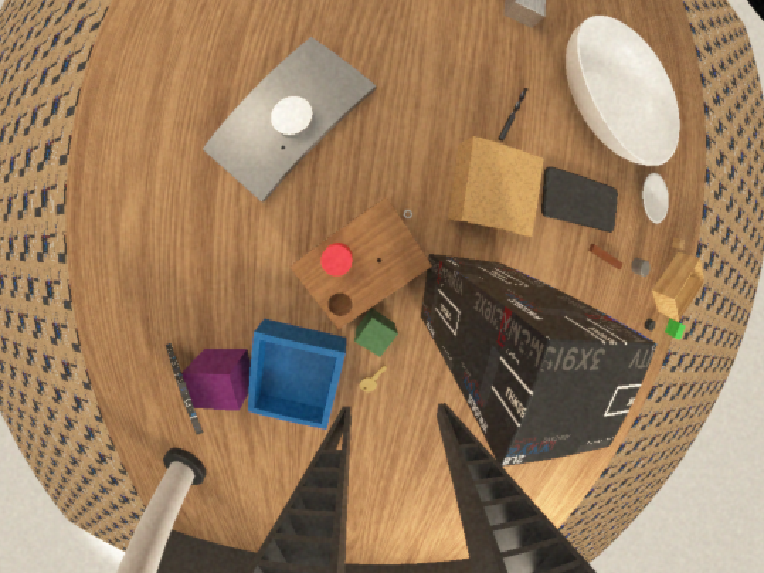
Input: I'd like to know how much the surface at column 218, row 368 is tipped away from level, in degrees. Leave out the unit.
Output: 88
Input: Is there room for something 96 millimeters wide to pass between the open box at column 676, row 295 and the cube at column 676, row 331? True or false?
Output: False.
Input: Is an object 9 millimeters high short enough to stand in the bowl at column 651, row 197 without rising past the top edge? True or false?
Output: True.
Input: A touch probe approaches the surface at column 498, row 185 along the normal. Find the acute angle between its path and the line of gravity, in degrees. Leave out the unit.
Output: 0
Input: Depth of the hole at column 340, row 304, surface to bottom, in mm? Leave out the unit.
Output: 20
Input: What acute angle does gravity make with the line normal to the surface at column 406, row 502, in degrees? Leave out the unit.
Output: 0
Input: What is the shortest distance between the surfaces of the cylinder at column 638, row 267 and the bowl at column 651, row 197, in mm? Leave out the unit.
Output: 64
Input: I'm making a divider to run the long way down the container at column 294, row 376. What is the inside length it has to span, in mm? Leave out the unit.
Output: 103
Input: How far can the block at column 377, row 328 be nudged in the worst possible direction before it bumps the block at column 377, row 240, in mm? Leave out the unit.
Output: 12
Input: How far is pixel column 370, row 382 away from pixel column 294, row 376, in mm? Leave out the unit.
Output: 105
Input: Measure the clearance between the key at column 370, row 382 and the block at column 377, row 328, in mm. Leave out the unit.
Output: 33
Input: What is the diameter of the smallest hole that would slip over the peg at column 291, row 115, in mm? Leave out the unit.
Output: 45
